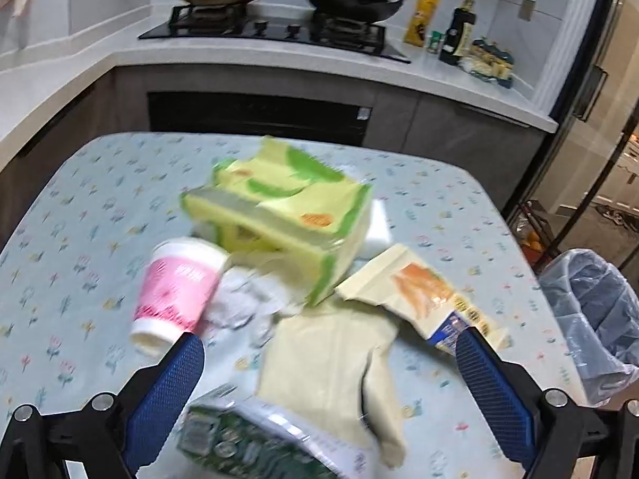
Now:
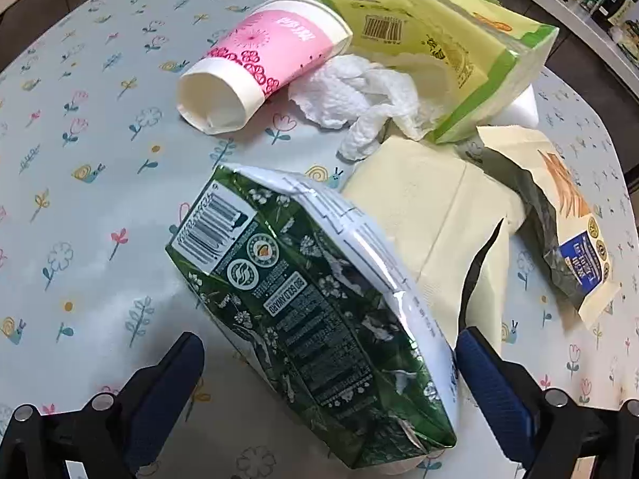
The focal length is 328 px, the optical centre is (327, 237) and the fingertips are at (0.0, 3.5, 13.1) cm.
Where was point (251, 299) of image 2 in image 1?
[235, 459]
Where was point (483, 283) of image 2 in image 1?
[369, 397]
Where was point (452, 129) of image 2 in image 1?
[320, 295]
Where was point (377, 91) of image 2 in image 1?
[259, 293]
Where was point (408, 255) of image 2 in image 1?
[313, 401]
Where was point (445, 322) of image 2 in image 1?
[350, 431]
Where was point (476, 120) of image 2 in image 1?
[333, 284]
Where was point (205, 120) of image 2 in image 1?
[156, 348]
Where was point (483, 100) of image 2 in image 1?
[329, 278]
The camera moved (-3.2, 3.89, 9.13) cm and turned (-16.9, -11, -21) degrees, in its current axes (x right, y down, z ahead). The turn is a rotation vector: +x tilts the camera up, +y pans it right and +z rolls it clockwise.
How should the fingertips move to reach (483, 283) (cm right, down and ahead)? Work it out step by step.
In image 1: (369, 397)
Lens distortion: too large to triangulate
Depth by eye ≈ 14.1 cm
Right of the camera ≈ 7.4 cm
Down from the camera ≈ 2.2 cm
Offset = (right, down, depth) − fingertips = (7.4, 2.2, 14.1) − (0.0, 3.5, 13.1) = (7.4, -1.3, 1.0) cm
Between the fingers? no
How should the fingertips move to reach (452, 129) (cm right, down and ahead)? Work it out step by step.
In image 1: (320, 295)
Lens distortion: too large to triangulate
Depth by eye ≈ 17.3 cm
Right of the camera ≈ 7.3 cm
Down from the camera ≈ -6.3 cm
Offset = (right, down, depth) − fingertips = (7.3, -6.3, 17.3) − (0.0, 3.5, 13.1) = (7.3, -9.8, 4.2) cm
Between the fingers? no
